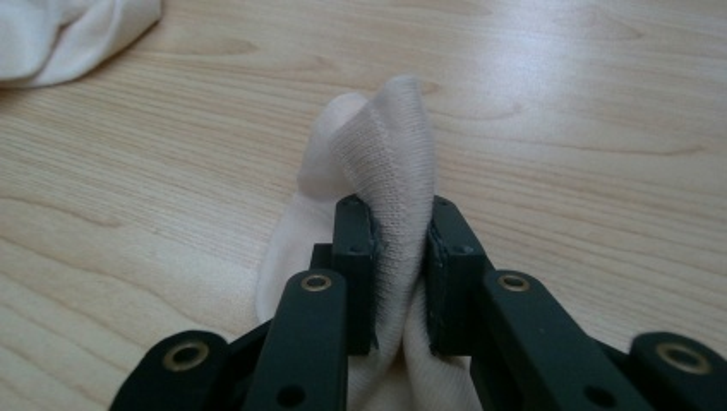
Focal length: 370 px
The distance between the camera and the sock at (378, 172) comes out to 3.4 inches.
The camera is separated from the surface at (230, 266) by 4.6 inches.
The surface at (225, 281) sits 4.5 inches from the camera.
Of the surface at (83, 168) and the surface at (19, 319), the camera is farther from the surface at (83, 168).
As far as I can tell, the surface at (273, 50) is 6.6 inches from the camera.
